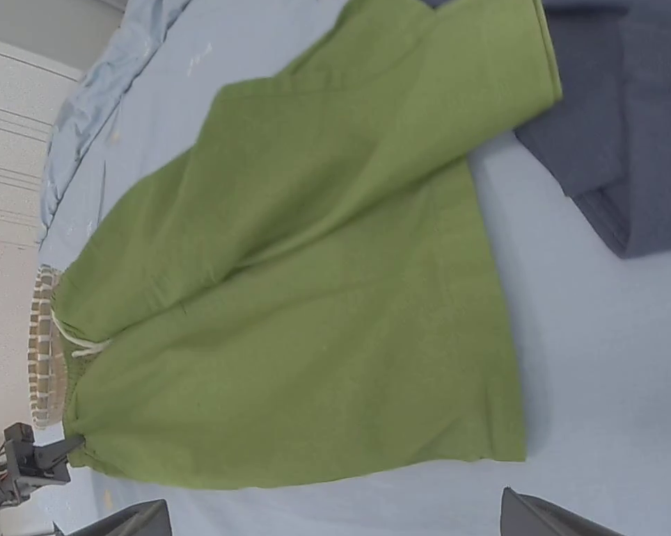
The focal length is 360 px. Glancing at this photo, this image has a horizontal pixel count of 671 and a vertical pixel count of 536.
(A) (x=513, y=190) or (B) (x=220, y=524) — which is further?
(B) (x=220, y=524)

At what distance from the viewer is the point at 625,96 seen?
0.12 meters

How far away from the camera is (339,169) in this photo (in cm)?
21.1

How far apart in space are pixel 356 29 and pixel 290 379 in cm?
23.3

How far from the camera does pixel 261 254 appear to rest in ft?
0.78

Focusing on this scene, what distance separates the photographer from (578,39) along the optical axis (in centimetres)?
13.8

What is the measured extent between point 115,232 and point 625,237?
0.33 m

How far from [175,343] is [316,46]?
0.26 meters

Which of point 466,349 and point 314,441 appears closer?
point 466,349

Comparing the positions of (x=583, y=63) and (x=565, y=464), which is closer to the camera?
(x=565, y=464)

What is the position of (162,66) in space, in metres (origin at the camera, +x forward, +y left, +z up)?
(0.523, 0.275, 0.336)

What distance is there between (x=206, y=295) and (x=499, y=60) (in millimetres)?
234

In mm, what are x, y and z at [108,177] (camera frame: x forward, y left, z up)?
(578, 400, 173)

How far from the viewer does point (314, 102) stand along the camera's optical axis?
218 millimetres

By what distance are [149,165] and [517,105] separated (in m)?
0.45

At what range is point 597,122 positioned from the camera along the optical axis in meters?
0.13

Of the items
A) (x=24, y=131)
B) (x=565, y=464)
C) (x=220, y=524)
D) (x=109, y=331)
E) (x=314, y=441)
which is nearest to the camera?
(x=565, y=464)

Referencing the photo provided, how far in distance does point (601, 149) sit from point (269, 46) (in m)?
0.30

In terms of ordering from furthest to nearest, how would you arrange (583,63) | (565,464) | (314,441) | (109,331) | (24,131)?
1. (24,131)
2. (109,331)
3. (314,441)
4. (583,63)
5. (565,464)

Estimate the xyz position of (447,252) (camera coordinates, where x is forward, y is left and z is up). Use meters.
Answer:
(0.163, -0.051, 0.008)

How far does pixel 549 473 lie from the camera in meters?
0.12

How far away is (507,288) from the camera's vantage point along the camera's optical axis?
14.6 centimetres

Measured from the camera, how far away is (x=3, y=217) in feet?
5.30
